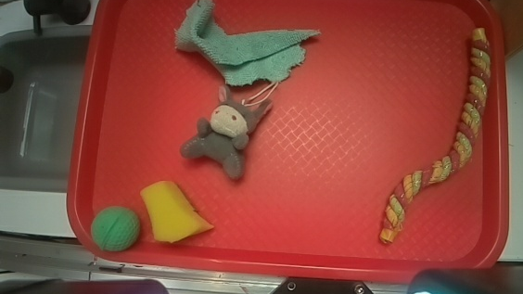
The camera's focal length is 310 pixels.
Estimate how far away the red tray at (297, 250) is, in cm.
29.6
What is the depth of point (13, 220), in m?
0.29
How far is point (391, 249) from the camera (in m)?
0.28
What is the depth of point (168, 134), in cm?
29.6
